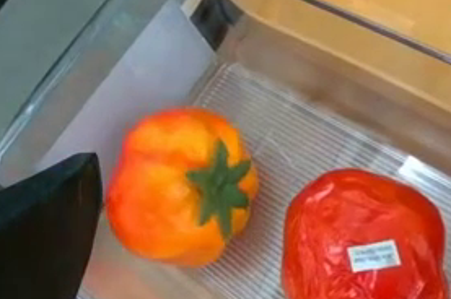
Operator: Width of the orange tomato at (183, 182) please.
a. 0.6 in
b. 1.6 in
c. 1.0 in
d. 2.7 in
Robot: d
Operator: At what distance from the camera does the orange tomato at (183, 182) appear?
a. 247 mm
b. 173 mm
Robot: a
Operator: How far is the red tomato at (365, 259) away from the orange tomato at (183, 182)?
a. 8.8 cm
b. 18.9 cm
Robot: a
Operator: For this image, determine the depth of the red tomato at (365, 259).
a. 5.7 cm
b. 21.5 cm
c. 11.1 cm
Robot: b
